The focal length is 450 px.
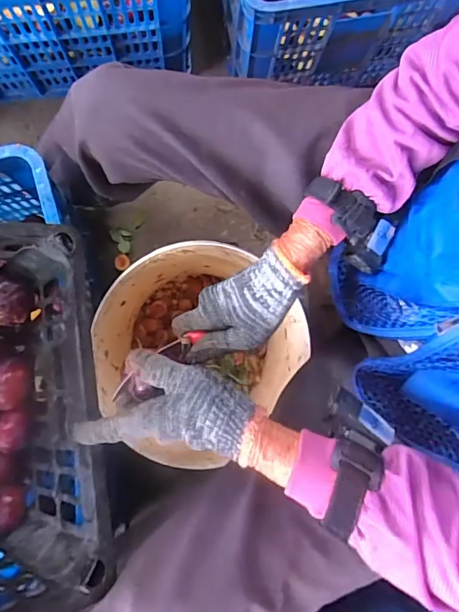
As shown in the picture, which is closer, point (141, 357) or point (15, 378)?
point (141, 357)

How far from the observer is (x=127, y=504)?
32.16 inches

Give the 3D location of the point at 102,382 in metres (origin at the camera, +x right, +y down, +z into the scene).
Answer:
(-0.161, 0.086, 0.583)

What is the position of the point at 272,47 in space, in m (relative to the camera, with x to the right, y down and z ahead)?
(0.068, -0.405, 0.641)

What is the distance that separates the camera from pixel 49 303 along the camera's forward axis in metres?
0.505

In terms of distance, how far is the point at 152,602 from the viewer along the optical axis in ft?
1.355

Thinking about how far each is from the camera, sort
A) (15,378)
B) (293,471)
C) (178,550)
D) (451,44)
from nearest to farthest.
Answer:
(451,44) < (293,471) < (178,550) < (15,378)

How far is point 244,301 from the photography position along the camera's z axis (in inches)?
16.28

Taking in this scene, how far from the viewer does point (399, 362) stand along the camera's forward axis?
43.3 centimetres

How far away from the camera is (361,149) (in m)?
0.384

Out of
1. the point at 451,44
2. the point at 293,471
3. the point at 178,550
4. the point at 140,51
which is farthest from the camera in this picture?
the point at 140,51

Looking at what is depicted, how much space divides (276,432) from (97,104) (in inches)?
12.92

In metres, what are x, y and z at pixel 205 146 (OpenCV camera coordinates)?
(-0.024, -0.160, 0.424)

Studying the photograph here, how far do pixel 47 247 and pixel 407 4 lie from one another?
60.1cm

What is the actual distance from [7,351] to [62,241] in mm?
157

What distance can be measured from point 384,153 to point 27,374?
1.470ft

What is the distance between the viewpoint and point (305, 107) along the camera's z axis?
448mm

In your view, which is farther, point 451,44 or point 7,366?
point 7,366

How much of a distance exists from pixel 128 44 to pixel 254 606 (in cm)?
75.3

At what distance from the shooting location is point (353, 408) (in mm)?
420

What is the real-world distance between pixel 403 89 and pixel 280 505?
368mm

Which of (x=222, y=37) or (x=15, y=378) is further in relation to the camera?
(x=222, y=37)

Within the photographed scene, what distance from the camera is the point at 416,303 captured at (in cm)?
40.2
